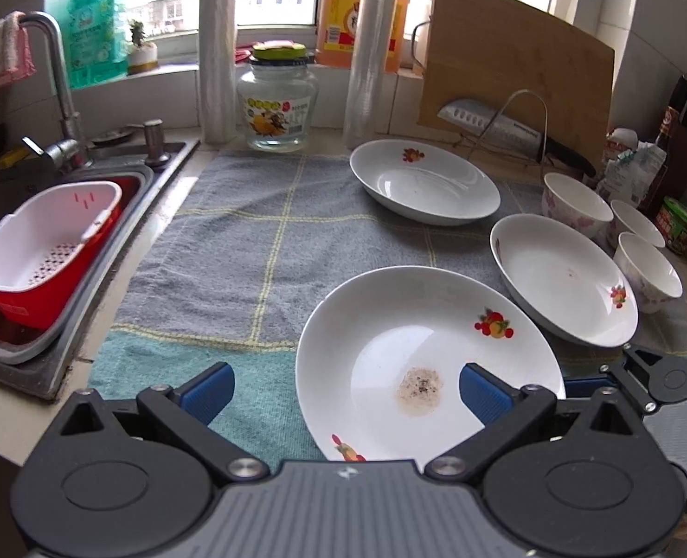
So how far away from us is the cloth @ (x=240, y=251) in this picture? Answer in a sentence. The depth of the cloth @ (x=240, y=251) is 0.301 m.
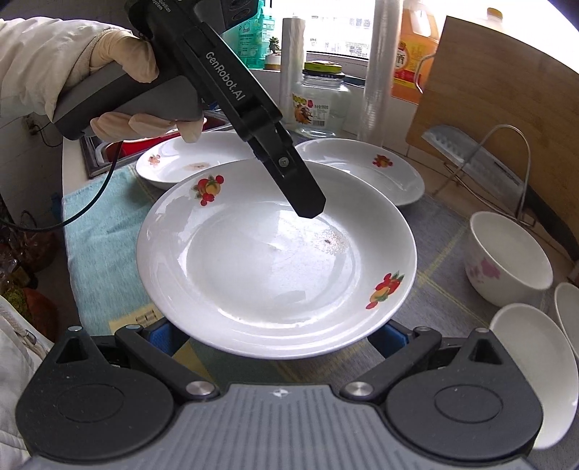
So how far away from us is the surface at (x=243, y=173) in this picture? Answer in a sentence. The depth of the surface at (x=243, y=173) is 0.187 m.
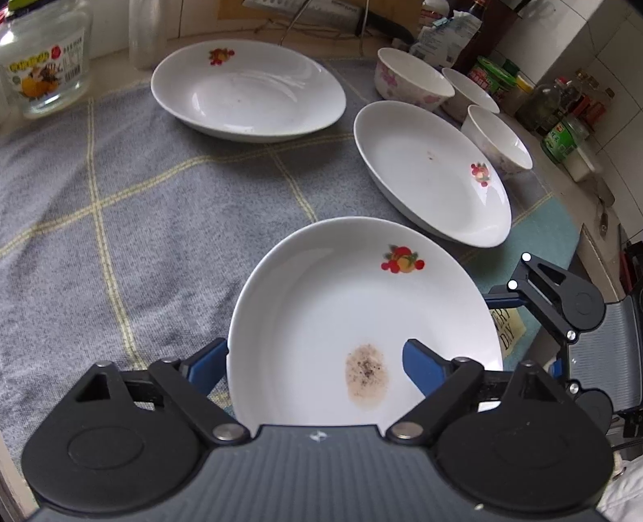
So how far away from us is the grey checked cloth @ (x=117, y=209) in this picture? Answer in a sentence. The depth of the grey checked cloth @ (x=117, y=209) is 0.172 m.
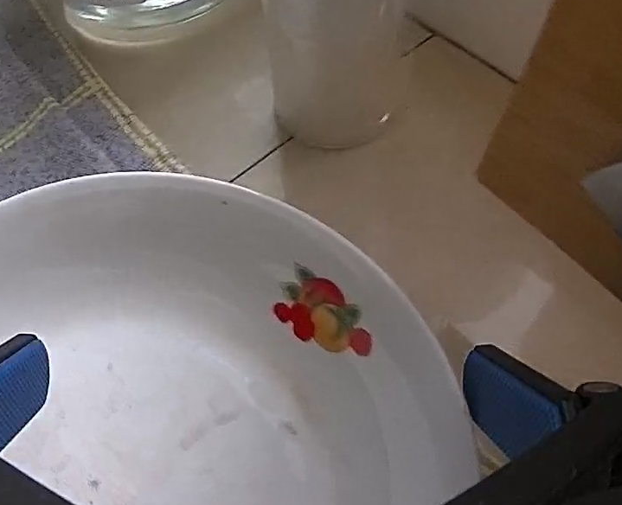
So how far away from us is the surface at (x=304, y=19) in this picture? Answer in a sentence. The depth of the surface at (x=304, y=19) is 0.190 m.
